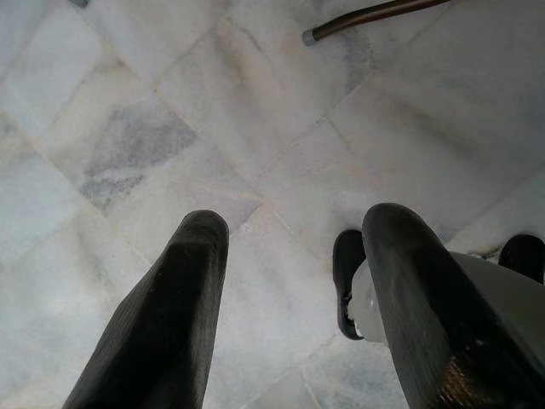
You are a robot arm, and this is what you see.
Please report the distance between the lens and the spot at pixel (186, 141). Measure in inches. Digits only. 26.0
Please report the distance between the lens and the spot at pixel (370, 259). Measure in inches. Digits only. 3.9
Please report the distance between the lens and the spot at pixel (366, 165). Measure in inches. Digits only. 24.7
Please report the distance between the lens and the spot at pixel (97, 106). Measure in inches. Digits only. 26.7
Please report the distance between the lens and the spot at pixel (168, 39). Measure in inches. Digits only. 26.2
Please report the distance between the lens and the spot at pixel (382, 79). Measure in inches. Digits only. 24.6
